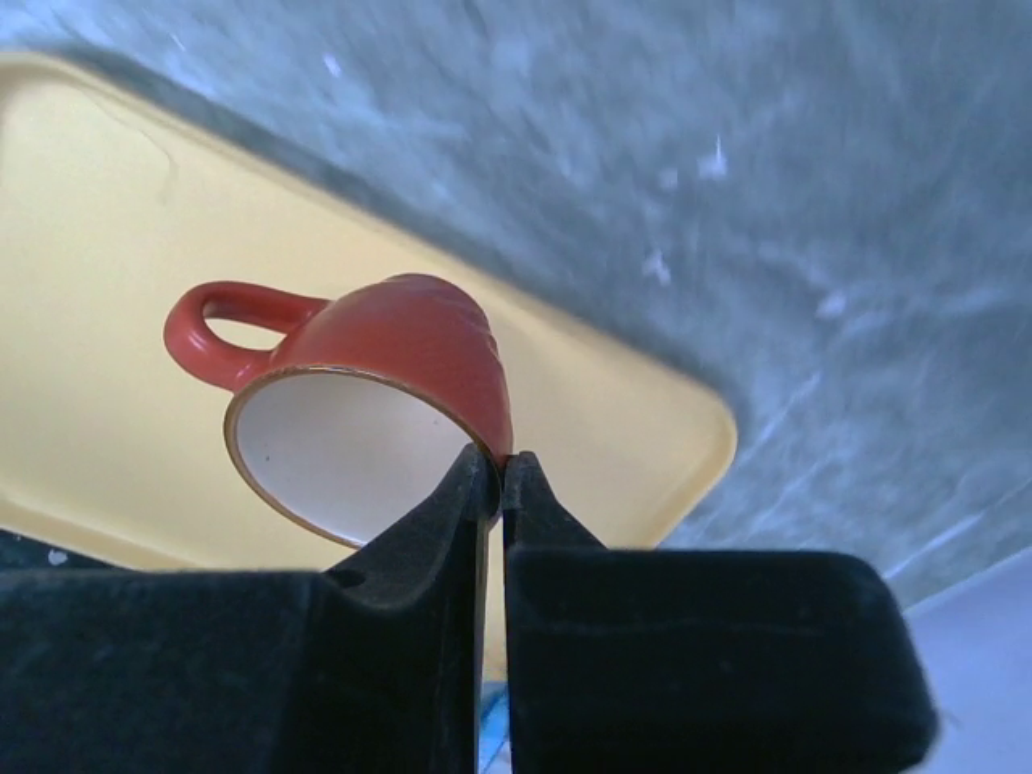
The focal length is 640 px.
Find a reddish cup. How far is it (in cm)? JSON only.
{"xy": [349, 418], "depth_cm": 16.8}
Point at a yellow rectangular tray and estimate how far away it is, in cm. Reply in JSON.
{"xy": [126, 208], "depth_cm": 22.4}
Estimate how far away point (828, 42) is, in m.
0.199
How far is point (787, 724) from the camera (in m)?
0.029
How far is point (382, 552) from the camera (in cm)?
8.4
